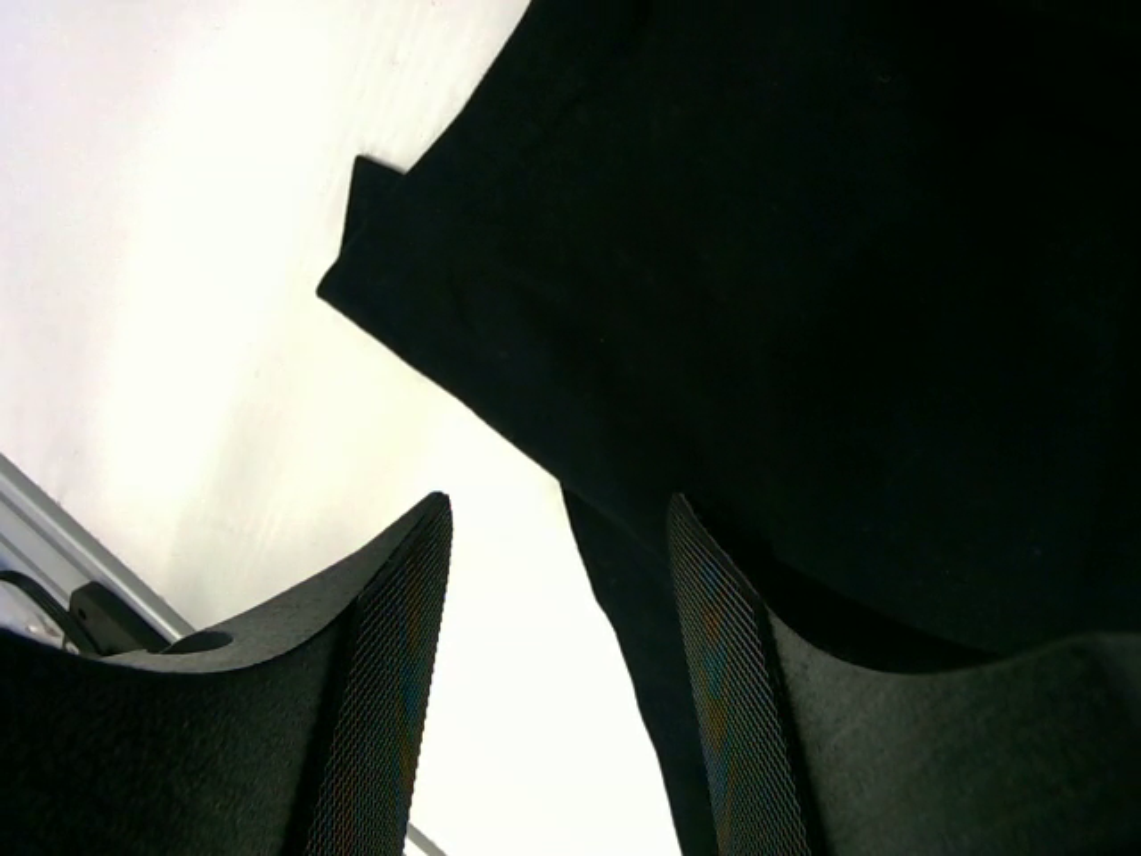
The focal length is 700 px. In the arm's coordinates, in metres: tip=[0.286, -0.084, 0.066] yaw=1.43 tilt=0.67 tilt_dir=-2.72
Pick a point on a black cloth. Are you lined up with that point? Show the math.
Black cloth: at (781, 263)
Going straight down, the gripper lands at: (627, 444)
Error right in the image ≈ 0.036 m
Error up in the image ≈ 0.051 m
Image right, in the arm's axes = (cos(yaw), sin(yaw)) = (cos(1.43), sin(1.43)) = (0.140, 0.990)
Image up, in the arm's axes = (-sin(yaw), cos(yaw)) = (-0.990, 0.140)
Move = error right × image right + error up × image up = 0.036 × (0.140, 0.990) + 0.051 × (-0.990, 0.140) = (-0.045, 0.043) m
Target = tip + move = (0.286, -0.084) + (-0.045, 0.043) = (0.241, -0.041) m
Length of the move = √((-0.045)² + 0.043²) = 0.062 m
Lined up (within 0.02 m)? 0.062 ≥ 0.02, so no
